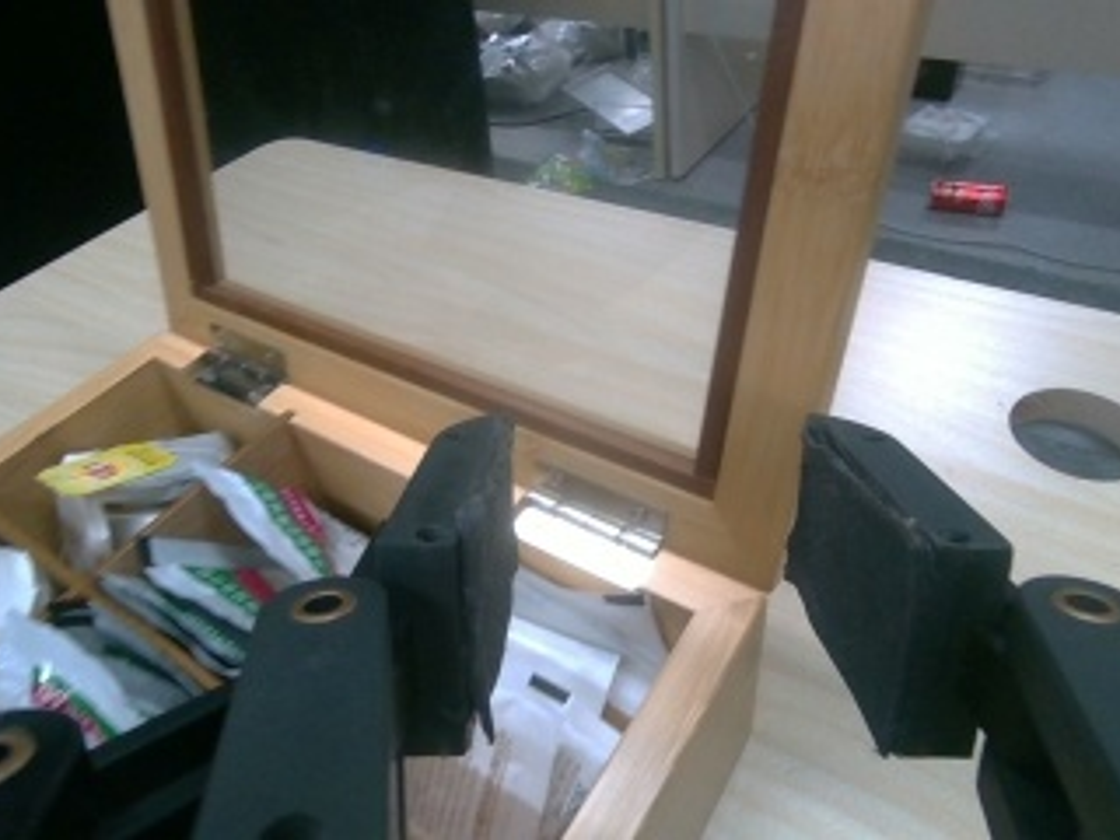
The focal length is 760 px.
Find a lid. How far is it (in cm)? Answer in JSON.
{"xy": [456, 295], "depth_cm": 21.1}
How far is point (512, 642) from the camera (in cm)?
18.4
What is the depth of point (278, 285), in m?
0.244
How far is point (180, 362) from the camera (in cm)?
25.6
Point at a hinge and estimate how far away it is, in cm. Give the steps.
Pixel: (239, 369)
Opposite edges: (227, 394), (254, 341)
Apparent size = √((254 − 227)² + (394 − 341)²) = 59 px
Actual size ≈ 1.9 cm
Distance = focal length × actual size ÷ apparent size = 760 × 1.9 ÷ 59 = 24.5 cm
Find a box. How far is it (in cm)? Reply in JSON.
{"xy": [334, 435], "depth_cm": 22.2}
